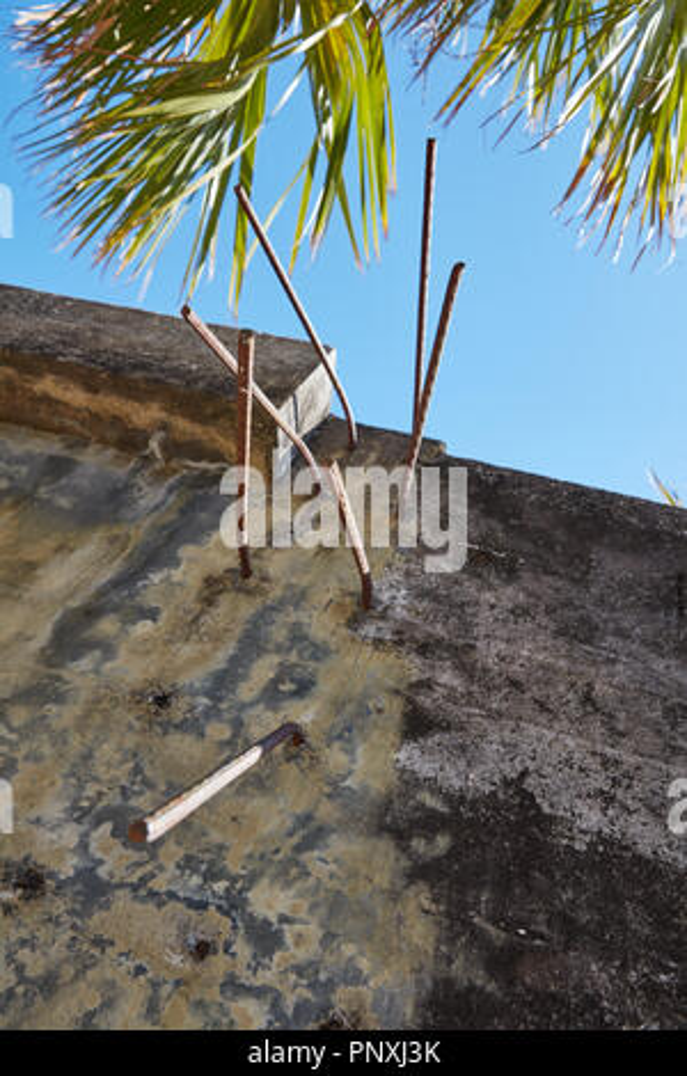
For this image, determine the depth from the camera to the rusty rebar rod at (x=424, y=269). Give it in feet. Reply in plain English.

Around 6.2 ft.

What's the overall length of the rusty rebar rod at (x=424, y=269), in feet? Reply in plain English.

Estimated 1.5 ft.

